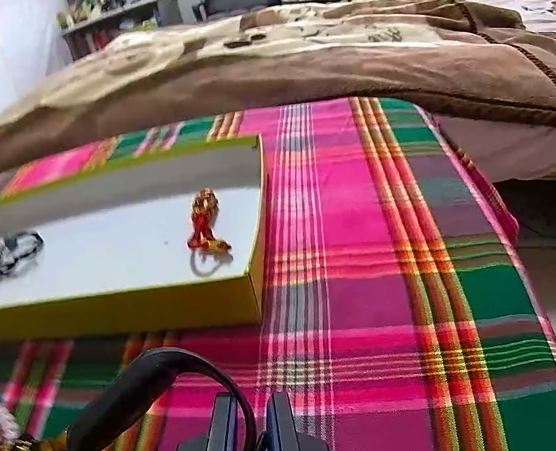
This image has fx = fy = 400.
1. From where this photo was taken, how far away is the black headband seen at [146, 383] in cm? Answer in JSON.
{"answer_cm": 12.0}
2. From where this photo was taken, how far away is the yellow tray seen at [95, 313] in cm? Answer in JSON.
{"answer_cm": 18.3}
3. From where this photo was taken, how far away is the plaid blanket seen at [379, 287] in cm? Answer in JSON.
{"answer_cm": 19.6}
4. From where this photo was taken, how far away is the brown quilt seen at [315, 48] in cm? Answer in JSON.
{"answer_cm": 89.6}
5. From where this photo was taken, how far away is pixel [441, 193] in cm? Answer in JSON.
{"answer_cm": 25.6}
